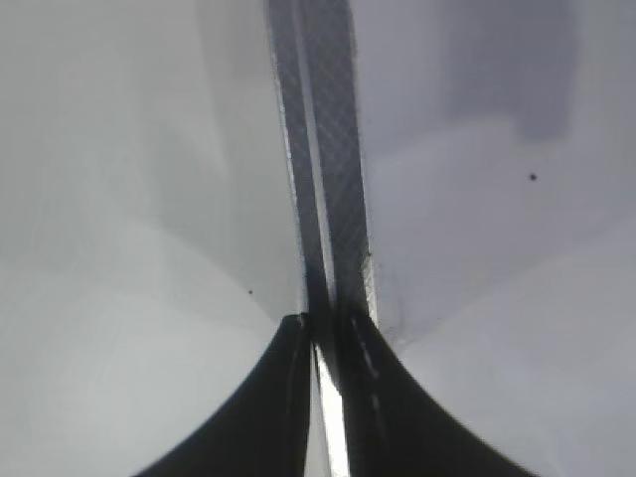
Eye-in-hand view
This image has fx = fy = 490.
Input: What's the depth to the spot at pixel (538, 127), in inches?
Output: 4.5 in
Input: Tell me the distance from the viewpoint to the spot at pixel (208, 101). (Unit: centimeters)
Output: 11.1 cm
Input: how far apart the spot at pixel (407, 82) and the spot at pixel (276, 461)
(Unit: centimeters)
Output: 8.2 cm
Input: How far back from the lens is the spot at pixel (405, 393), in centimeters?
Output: 8.3 cm
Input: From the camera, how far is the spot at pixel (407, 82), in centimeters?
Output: 11.1 cm
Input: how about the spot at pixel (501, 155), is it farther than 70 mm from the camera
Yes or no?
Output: yes
